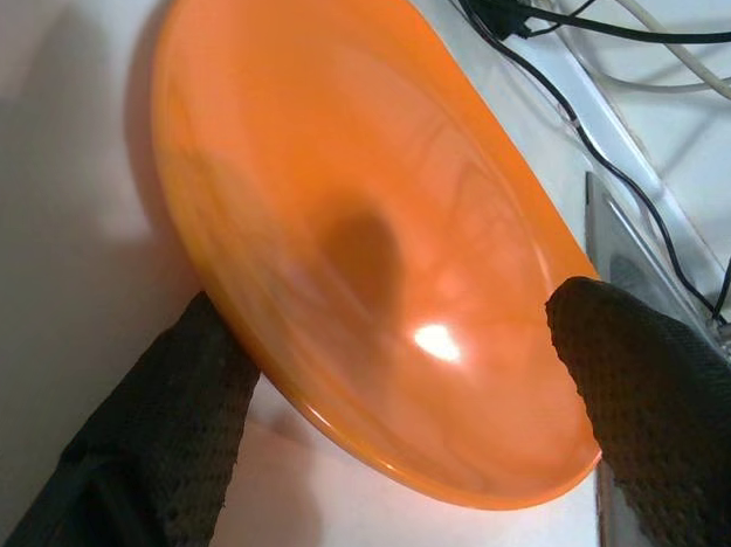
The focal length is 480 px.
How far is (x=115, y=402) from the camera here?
62mm

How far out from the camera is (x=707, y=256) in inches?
20.54

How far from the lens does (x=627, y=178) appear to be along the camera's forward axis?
1.617 ft

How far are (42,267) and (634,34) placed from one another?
441 millimetres

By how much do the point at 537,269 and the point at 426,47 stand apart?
123mm

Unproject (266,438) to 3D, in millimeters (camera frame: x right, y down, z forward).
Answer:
(-21, 35, 101)

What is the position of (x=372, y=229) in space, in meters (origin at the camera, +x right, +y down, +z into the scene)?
(0.002, -0.014, 0.156)

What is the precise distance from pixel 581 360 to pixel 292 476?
64 mm

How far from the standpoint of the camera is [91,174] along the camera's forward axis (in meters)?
0.100

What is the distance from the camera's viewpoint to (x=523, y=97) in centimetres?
39.9

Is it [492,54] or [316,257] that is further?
[492,54]

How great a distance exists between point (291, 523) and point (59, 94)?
10.5cm

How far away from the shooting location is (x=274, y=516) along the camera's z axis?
9.5 centimetres

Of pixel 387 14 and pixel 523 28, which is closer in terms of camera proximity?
pixel 387 14

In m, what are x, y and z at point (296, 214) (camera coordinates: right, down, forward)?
(-0.020, -0.016, 0.133)

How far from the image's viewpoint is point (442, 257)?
180mm

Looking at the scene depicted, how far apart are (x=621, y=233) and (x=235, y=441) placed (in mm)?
443

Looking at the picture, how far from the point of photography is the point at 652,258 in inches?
18.13

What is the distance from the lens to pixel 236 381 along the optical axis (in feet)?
0.249

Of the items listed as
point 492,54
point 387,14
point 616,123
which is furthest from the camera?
point 616,123

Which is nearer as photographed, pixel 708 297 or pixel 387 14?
pixel 387 14

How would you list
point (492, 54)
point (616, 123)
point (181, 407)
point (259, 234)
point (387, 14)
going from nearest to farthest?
point (181, 407), point (259, 234), point (387, 14), point (492, 54), point (616, 123)

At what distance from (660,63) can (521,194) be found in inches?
12.15
